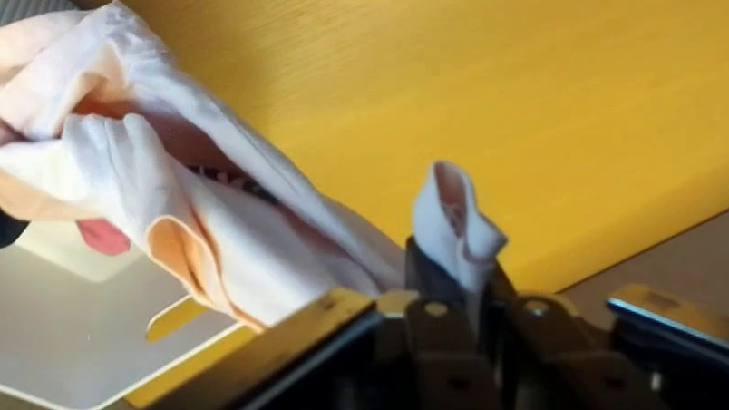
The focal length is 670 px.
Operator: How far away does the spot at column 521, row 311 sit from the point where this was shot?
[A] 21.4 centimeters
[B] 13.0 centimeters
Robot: B
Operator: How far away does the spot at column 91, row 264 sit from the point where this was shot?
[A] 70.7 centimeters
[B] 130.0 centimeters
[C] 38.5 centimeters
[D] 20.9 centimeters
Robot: A
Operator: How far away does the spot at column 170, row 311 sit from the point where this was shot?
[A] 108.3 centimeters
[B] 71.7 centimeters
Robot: B
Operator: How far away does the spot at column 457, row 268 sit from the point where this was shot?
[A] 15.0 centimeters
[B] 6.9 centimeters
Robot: A
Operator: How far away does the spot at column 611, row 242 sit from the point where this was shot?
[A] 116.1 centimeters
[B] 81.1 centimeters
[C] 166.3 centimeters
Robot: B
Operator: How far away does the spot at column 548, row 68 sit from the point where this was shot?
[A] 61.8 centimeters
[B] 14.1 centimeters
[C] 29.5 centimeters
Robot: A
